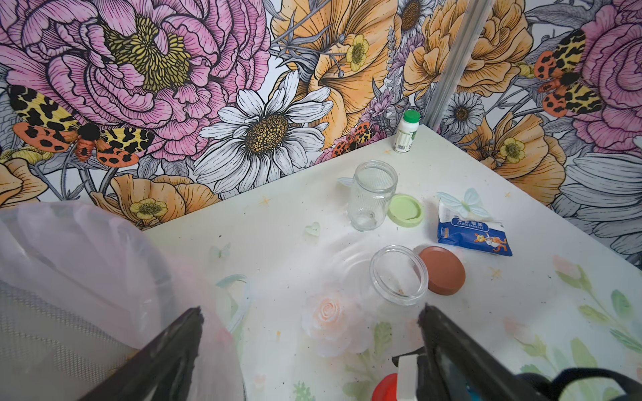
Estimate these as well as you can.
whats closer to the camera point [504, 323] or point [159, 41]
Point [159, 41].
whats closer to the camera point [227, 17] or point [361, 213]
Point [227, 17].
whats closer to the camera point [77, 48] or point [424, 101]
Point [77, 48].
